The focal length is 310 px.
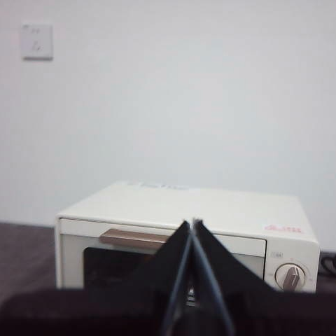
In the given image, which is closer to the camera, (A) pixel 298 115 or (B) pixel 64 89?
(A) pixel 298 115

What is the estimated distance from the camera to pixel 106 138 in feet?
2.845

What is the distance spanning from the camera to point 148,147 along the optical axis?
84.8 cm

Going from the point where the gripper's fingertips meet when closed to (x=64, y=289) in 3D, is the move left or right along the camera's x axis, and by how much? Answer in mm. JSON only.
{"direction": "left", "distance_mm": 30}

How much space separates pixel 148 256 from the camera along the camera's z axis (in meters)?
0.444

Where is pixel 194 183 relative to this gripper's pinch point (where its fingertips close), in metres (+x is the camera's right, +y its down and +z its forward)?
(0.061, 0.015, 0.708)

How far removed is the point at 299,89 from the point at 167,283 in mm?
764

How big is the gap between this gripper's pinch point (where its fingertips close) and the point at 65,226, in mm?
371

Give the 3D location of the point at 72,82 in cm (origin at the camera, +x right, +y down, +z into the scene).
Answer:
(-24.9, -22.6, 85.6)

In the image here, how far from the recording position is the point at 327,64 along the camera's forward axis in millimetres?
718

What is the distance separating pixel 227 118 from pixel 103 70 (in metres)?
0.341

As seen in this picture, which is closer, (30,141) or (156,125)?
(156,125)

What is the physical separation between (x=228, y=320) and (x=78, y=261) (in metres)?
0.440

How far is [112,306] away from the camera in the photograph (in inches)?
2.16

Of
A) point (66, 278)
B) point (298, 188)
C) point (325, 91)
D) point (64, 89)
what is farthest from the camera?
point (64, 89)

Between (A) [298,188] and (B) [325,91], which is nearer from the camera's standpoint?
(B) [325,91]

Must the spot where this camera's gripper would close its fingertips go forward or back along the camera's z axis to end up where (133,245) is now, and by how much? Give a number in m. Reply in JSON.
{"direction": "forward", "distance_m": 0.281}

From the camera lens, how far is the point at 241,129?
2.585 feet

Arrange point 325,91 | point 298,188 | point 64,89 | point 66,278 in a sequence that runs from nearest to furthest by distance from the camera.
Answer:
point 66,278, point 325,91, point 298,188, point 64,89

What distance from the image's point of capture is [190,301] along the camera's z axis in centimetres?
43.4

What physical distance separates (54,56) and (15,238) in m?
0.487

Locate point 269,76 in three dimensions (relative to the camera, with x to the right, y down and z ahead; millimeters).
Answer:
(247, -222, 750)

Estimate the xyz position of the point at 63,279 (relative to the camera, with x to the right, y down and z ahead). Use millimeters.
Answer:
(-154, 164, 485)

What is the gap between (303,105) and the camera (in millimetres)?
746

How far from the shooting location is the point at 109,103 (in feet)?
2.778

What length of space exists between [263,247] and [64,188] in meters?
0.669

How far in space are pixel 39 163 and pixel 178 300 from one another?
0.907 meters
